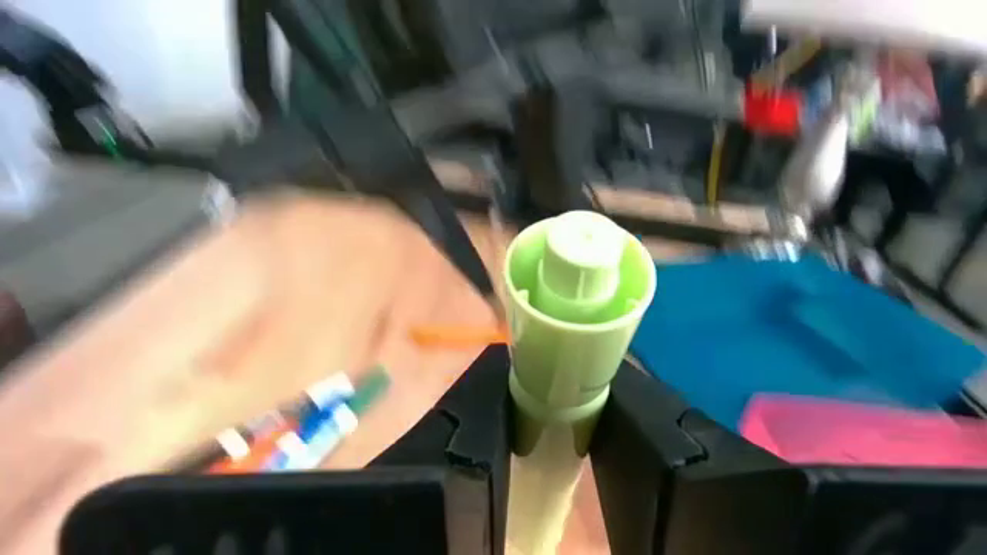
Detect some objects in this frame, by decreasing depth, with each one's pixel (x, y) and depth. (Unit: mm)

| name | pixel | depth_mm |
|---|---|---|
| blue cloth | [724, 330] | 508 |
| orange marker | [426, 336] | 432 |
| blue marker | [320, 395] | 354 |
| pink cloth | [796, 429] | 316 |

